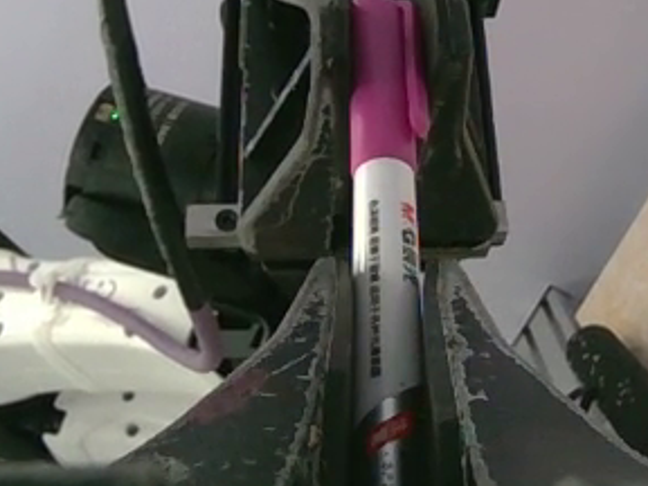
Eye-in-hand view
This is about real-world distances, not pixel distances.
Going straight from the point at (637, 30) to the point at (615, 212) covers 15.5 cm.
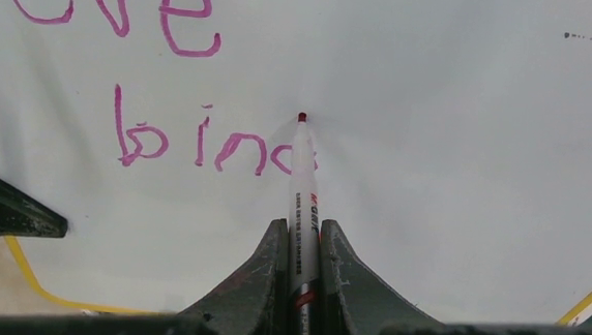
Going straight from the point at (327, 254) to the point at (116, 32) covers 11.8 cm.
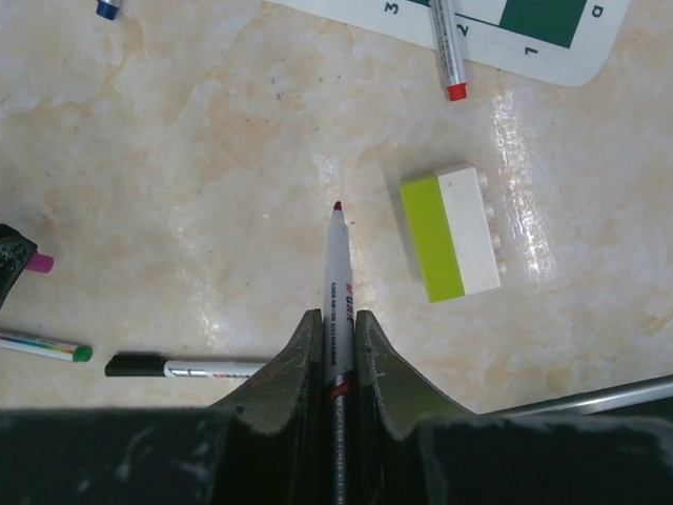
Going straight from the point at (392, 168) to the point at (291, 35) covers 8.9 cm.
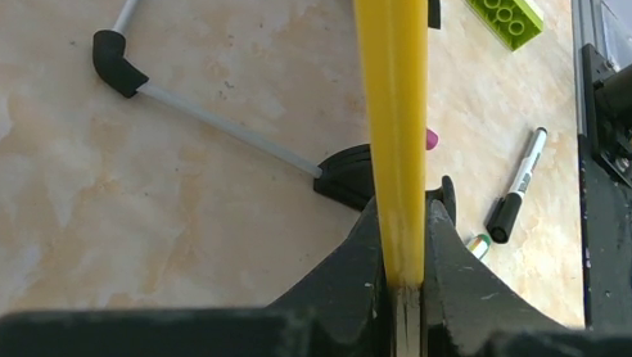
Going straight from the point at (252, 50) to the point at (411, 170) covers 20.6 cm.
